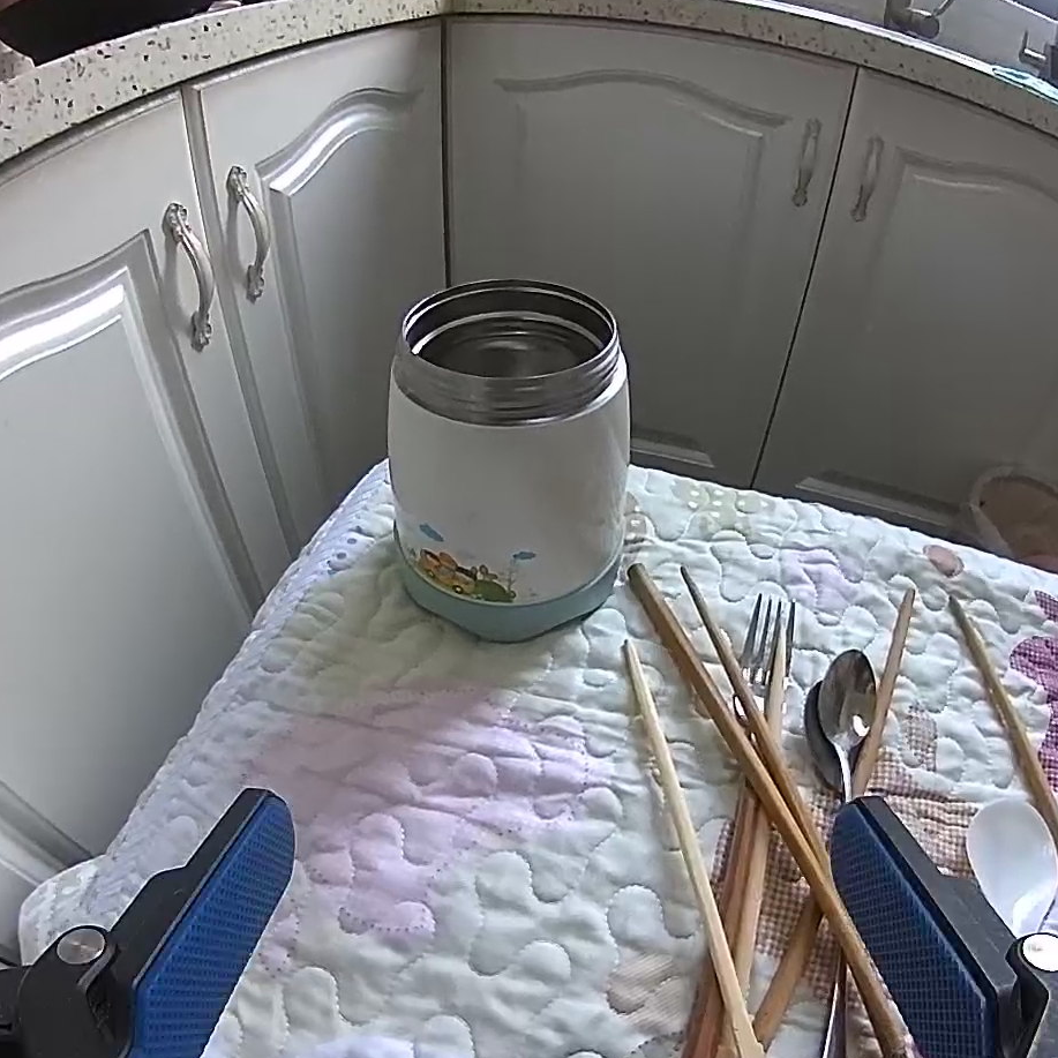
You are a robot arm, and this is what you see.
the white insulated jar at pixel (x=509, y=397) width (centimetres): 9
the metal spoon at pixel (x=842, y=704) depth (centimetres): 28
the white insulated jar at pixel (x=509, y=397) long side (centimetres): 15
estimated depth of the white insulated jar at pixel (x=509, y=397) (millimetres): 229
